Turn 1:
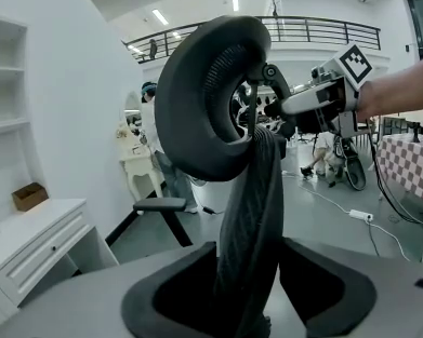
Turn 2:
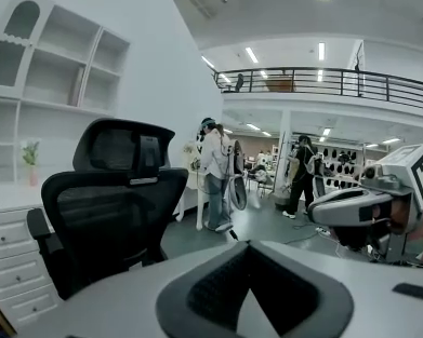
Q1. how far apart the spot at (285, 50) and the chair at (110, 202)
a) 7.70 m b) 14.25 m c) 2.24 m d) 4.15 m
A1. a)

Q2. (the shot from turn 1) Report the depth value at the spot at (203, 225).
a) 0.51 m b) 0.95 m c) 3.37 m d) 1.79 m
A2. d)

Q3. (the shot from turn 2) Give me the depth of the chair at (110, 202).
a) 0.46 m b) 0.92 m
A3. a)

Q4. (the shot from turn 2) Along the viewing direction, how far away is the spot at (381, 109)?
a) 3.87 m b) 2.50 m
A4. b)

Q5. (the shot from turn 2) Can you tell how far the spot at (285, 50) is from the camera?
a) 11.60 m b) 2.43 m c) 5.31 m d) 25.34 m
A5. c)

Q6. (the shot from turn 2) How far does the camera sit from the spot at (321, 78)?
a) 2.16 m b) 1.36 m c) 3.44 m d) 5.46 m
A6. c)

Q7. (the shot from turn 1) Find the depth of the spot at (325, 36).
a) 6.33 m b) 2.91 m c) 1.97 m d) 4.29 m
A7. b)

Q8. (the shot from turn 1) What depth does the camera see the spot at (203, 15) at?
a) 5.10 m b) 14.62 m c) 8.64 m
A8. a)

